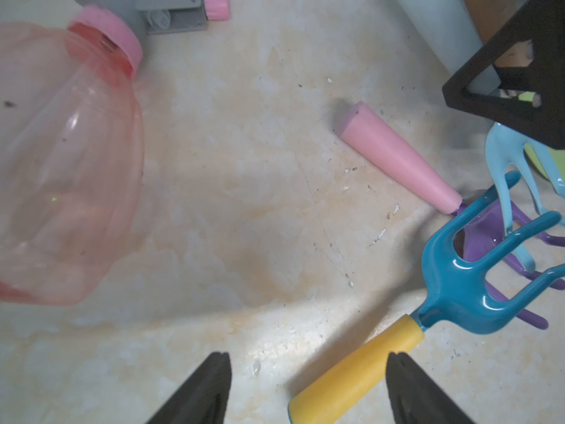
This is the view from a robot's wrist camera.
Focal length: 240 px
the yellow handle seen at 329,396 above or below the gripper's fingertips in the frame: Below
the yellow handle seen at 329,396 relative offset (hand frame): Right by 0.7 inches / down by 2.7 inches / forward by 1.0 inches
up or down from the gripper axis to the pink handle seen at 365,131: Up
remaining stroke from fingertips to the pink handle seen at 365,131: 4.2 inches
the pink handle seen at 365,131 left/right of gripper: Right
